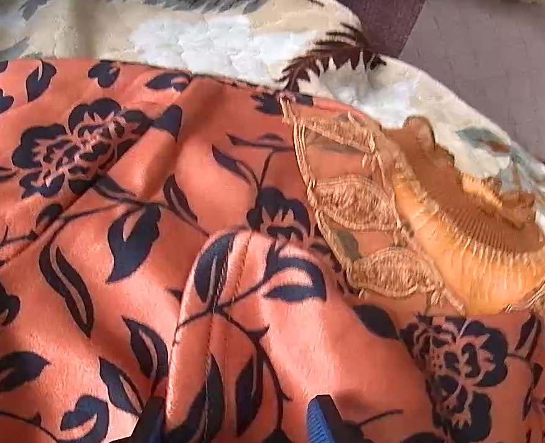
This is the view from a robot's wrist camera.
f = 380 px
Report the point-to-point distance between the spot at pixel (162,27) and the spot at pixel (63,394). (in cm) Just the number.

25.7

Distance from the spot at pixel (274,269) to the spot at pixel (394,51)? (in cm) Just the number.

34.1

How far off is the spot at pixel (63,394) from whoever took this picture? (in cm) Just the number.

10.3

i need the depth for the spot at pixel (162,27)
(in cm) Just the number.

25.9

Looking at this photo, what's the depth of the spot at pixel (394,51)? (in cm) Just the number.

37.8

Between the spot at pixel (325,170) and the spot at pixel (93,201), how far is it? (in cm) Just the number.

11.7

